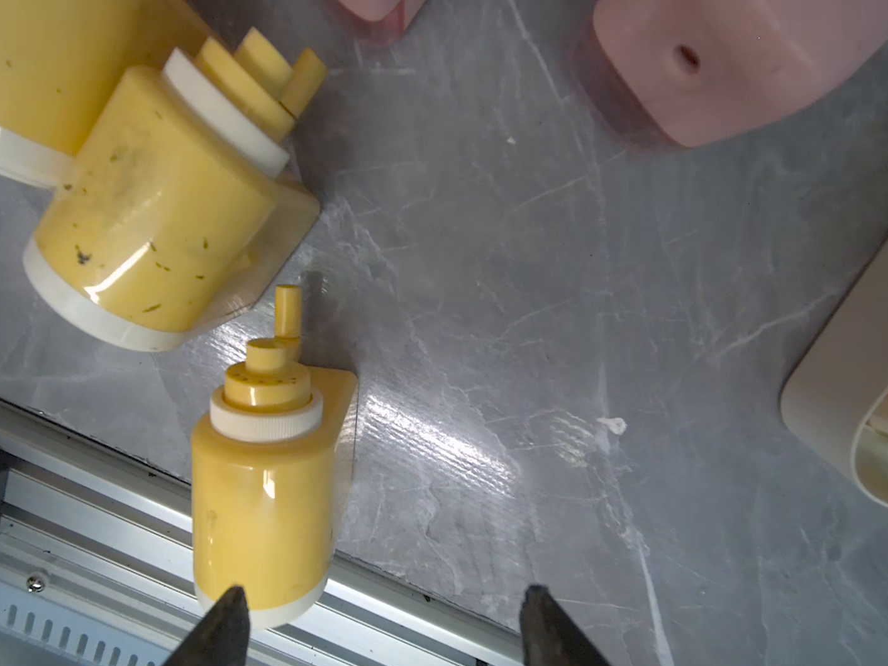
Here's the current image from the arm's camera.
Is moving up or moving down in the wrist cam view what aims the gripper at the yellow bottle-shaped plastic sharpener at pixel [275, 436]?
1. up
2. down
1
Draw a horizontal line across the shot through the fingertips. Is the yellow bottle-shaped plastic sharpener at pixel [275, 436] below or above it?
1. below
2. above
2
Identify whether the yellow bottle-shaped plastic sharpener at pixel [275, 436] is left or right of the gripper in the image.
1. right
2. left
2
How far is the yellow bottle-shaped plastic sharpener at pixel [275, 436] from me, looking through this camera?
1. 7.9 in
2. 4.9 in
2
